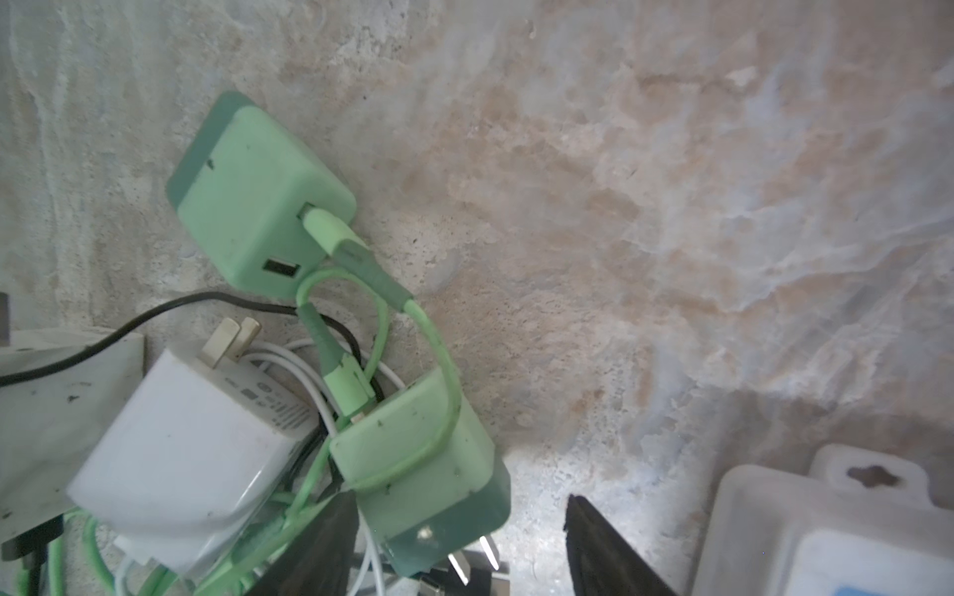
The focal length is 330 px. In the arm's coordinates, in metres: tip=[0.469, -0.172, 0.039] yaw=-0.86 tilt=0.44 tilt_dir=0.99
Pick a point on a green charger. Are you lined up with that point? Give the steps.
Green charger: at (417, 465)
Spot straight below the gripper: (460, 500)
Gap right in the picture ≈ -0.013 m
Gap up in the picture ≈ 0.010 m
Picture right, in the arm's axes = (cos(yaw), sin(yaw)) = (cos(-0.86), sin(-0.86)) = (0.652, -0.758)
Picture up, in the arm's axes = (-sin(yaw), cos(yaw)) = (0.758, 0.652)
Move = gap right × picture right + gap up × picture up = -0.013 × (0.652, -0.758) + 0.010 × (0.758, 0.652) = (-0.001, 0.016) m
Target = tip + move = (0.469, -0.172) + (-0.001, 0.016) = (0.468, -0.156) m
Distance to move = √((-0.001)² + 0.016²) = 0.016 m
Lined up (within 0.02 m)? 0.016 < 0.02, so yes
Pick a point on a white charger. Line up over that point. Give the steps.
White charger: at (196, 454)
Spot straight below the gripper: (460, 500)
Gap right in the picture ≈ -0.083 m
Gap up in the picture ≈ 0.011 m
Picture right, in the arm's axes = (cos(yaw), sin(yaw)) = (cos(-0.86), sin(-0.86)) = (0.652, -0.758)
Picture up, in the arm's axes = (-sin(yaw), cos(yaw)) = (0.758, 0.652)
Move = gap right × picture right + gap up × picture up = -0.083 × (0.652, -0.758) + 0.011 × (0.758, 0.652) = (-0.046, 0.070) m
Target = tip + move = (0.469, -0.172) + (-0.046, 0.070) = (0.423, -0.102) m
Distance to move = √((-0.046)² + 0.070²) = 0.084 m
Lined up to begin with (within 0.02 m)? 0.084 ≥ 0.02, so no
